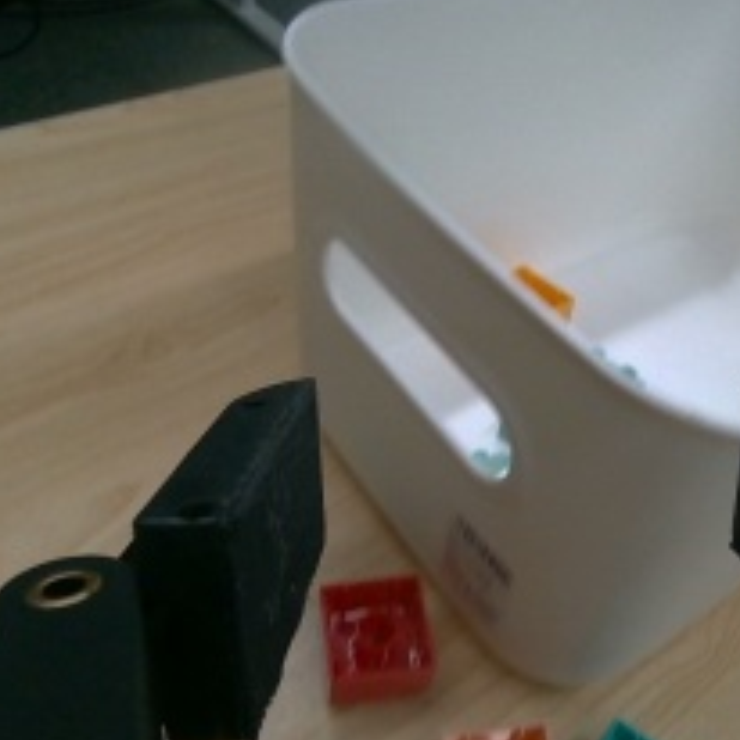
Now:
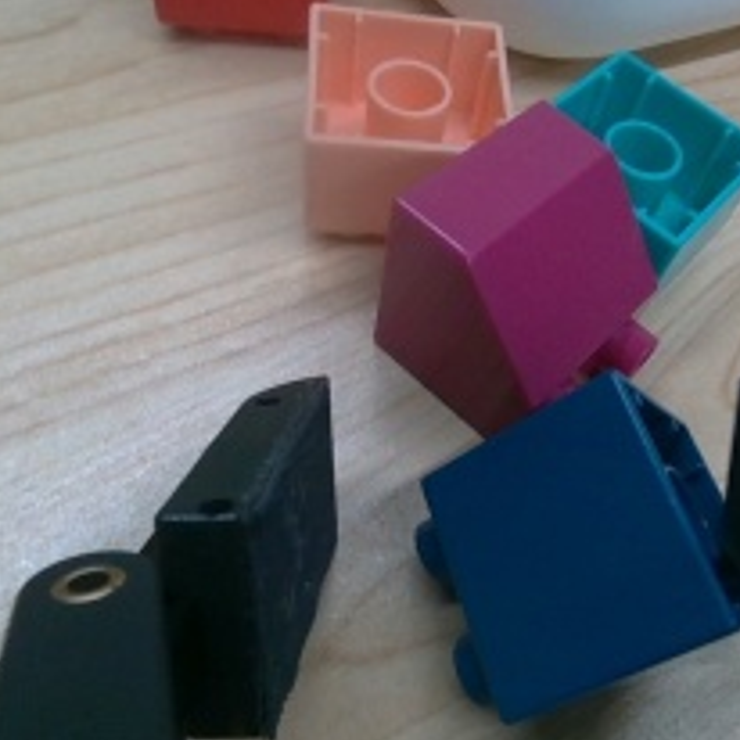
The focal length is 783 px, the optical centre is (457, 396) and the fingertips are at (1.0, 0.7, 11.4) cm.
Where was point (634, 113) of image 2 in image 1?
out of view
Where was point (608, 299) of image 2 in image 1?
out of view
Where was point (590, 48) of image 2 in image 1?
[591, 681]
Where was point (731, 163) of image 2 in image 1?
out of view
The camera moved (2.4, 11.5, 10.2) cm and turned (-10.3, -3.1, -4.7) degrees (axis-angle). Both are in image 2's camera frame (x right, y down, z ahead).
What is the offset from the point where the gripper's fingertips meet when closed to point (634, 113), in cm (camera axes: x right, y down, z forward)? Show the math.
Same point in image 1: out of view, so can't triangulate
Depth by eye ~ 13.7 cm
Right of the camera = (x - centre x) * depth / focal length = (634 - 457) * 13.7 / 783 = 3.1 cm
Down from the camera = (y - centre y) * depth / focal length = (113 - 396) * 13.7 / 783 = -5.0 cm
From the fingertips = (right, down, depth) - fingertips = (3.1, -5.0, 13.7) - (1.0, 0.7, 11.4) = (2.1, -5.7, 2.3) cm
Between the fingers? no
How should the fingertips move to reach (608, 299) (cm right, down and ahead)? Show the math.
Same point in image 1: out of view, so can't triangulate
Depth by eye ~ 11.2 cm
Right of the camera = (x - centre x) * depth / focal length = (608 - 457) * 11.2 / 783 = 2.2 cm
Down from the camera = (y - centre y) * depth / focal length = (299 - 396) * 11.2 / 783 = -1.4 cm
From the fingertips = (right, down, depth) - fingertips = (2.2, -1.4, 11.2) - (1.0, 0.7, 11.4) = (1.2, -2.1, -0.2) cm
Between the fingers? no
